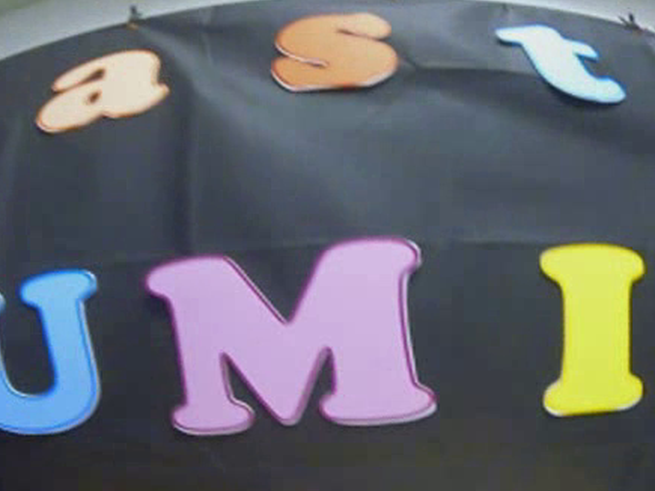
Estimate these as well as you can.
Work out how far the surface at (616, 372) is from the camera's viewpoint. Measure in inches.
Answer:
around 20.9 in
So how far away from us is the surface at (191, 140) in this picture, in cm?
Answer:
around 58.9 cm
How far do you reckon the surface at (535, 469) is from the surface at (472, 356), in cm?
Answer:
around 22.6 cm
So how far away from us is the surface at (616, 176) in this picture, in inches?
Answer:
around 21.8 in
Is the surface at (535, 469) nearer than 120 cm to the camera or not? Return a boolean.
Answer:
true
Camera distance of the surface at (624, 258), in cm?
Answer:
around 54.2 cm
